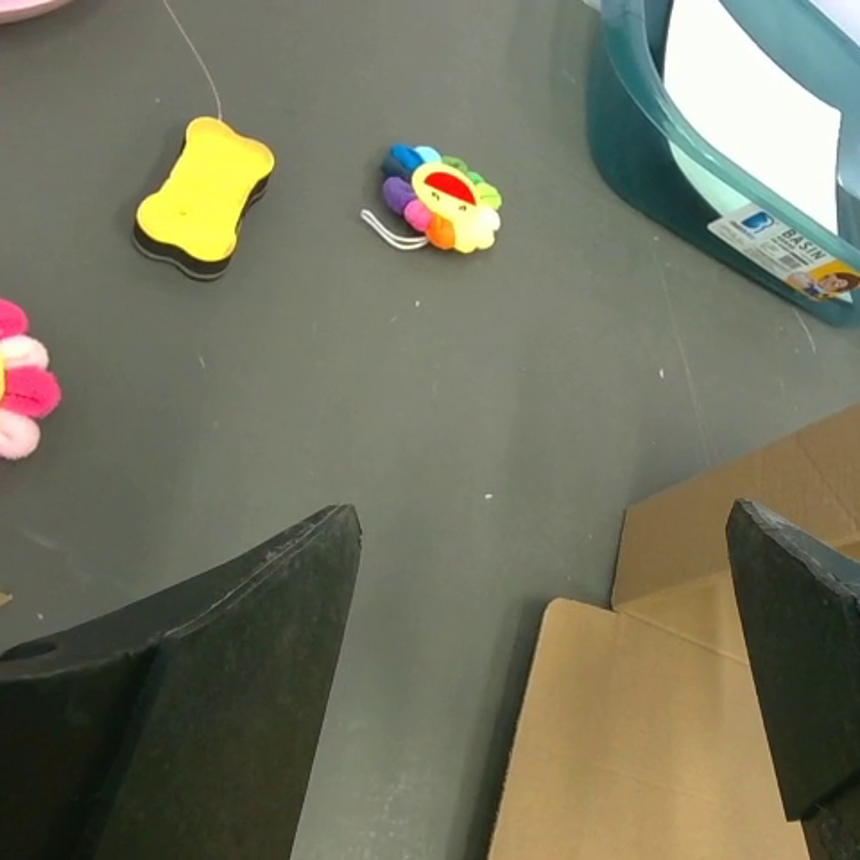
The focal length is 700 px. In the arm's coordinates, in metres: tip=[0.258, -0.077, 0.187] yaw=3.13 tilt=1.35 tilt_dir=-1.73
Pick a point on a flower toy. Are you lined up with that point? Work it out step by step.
Flower toy: at (432, 189)
Where the gripper would land if lowered straight down: (306, 629)
Offset right in the picture ≈ 0.026 m
Offset up in the picture ≈ 0.225 m
Picture right, in the arm's axes = (cos(yaw), sin(yaw)) = (cos(3.13), sin(3.13)) = (-1.000, 0.012)
Picture up, in the arm's axes = (-sin(yaw), cos(yaw)) = (-0.012, -1.000)
Move = offset right × picture right + offset up × picture up = 0.026 × (-1.000, 0.012) + 0.225 × (-0.012, -1.000) = (-0.029, -0.225) m
Goal = tip + move = (0.258, -0.077) + (-0.029, -0.225) = (0.229, -0.302) m
Length of the move = √((-0.029)² + (-0.225)²) = 0.227 m
Lined up (within 0.02 m)? 0.227 ≥ 0.02, so no
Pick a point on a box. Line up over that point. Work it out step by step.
Box: at (640, 760)
Where the gripper would land if lowered straight down: (306, 629)
Offset right in the picture ≈ 0.173 m
Offset up in the picture ≈ -0.049 m
Picture right, in the arm's axes = (cos(yaw), sin(yaw)) = (cos(3.13), sin(3.13)) = (-1.000, 0.012)
Picture up, in the arm's axes = (-sin(yaw), cos(yaw)) = (-0.012, -1.000)
Move = offset right × picture right + offset up × picture up = 0.173 × (-1.000, 0.012) + (-0.049) × (-0.012, -1.000) = (-0.172, 0.051) m
Goal = tip + move = (0.258, -0.077) + (-0.172, 0.051) = (0.086, -0.026) m
Length of the move = √((-0.172)² + 0.051²) = 0.179 m
Lined up before moving (within 0.02 m)? 0.179 ≥ 0.02, so no
